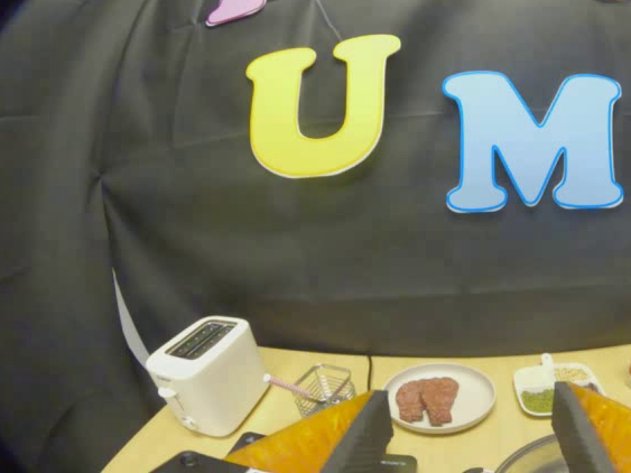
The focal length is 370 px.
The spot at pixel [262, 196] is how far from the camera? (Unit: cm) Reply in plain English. 79.8 cm or so.
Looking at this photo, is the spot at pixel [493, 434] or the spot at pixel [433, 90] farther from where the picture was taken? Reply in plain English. The spot at pixel [433, 90], I'd say.
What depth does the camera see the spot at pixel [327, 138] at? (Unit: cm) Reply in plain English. Maybe 72.3 cm.
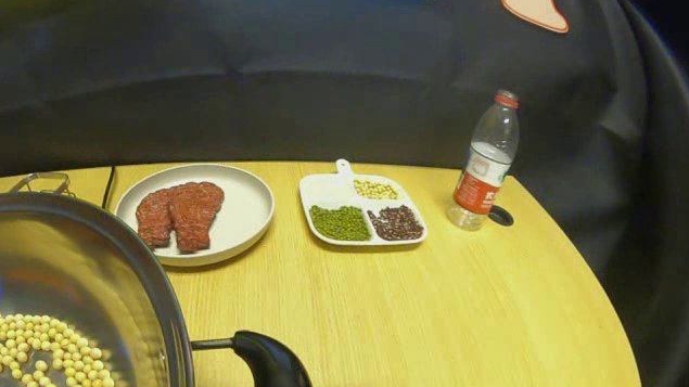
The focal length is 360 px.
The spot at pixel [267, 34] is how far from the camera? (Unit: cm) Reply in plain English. 44.9 cm or so.
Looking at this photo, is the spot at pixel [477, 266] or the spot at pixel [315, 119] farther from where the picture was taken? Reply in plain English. The spot at pixel [315, 119], I'd say.
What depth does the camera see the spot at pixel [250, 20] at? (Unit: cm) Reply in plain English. Maybe 43.1 cm.
